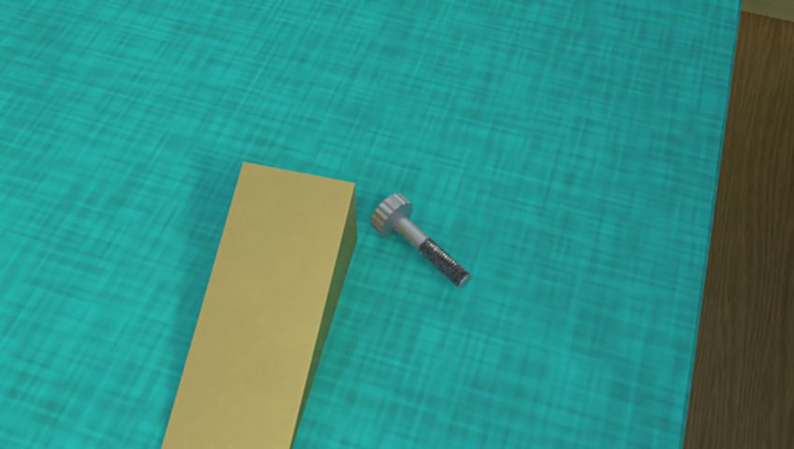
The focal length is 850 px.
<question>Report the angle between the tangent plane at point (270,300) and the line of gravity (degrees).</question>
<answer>71 deg</answer>
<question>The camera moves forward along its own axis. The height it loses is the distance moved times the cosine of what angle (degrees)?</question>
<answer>35 deg</answer>
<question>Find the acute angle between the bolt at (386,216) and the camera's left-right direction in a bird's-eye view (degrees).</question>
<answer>48 deg</answer>
